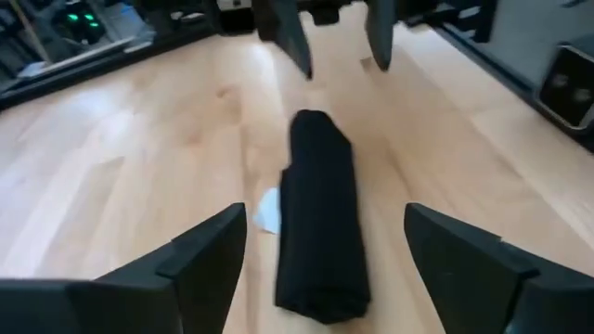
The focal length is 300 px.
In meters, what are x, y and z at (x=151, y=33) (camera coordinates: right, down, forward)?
(-0.272, -0.253, 0.550)

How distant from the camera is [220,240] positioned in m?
0.078

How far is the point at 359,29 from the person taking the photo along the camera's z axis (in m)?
0.409

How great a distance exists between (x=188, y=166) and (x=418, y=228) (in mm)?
256

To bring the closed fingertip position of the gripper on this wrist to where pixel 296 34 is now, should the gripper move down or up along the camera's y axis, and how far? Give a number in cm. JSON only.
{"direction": "up", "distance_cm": 10.7}

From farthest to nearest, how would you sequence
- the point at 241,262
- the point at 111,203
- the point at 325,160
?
the point at 111,203 → the point at 325,160 → the point at 241,262

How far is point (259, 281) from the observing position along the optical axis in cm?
19.9

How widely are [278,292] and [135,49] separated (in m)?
0.560

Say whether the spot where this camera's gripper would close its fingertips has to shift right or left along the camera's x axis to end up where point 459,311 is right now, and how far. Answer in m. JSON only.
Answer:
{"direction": "right", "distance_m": 0.031}

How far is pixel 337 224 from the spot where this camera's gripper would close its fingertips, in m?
0.082

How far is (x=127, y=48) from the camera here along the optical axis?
0.565 meters

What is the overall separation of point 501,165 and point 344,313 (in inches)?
5.87

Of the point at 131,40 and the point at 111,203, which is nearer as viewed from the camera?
the point at 111,203

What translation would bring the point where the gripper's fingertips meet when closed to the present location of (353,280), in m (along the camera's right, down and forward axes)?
(0.019, 0.041, 0.054)

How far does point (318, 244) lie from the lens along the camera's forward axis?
0.585ft

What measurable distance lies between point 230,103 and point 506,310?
0.346 m

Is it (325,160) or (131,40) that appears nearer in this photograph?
(325,160)

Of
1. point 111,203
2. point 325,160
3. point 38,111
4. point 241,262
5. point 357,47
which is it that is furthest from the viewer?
point 38,111

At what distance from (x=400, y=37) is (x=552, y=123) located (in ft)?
0.668

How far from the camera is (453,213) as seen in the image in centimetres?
19.4

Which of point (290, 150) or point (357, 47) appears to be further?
point (357, 47)

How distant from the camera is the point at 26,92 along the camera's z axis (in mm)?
575

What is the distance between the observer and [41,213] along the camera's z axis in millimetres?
317

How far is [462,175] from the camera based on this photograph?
0.691 feet

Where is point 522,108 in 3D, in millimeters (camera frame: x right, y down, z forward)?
(177, -50, 236)

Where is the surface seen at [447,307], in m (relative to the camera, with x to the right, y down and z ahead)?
(0.041, 0.038, 0.083)
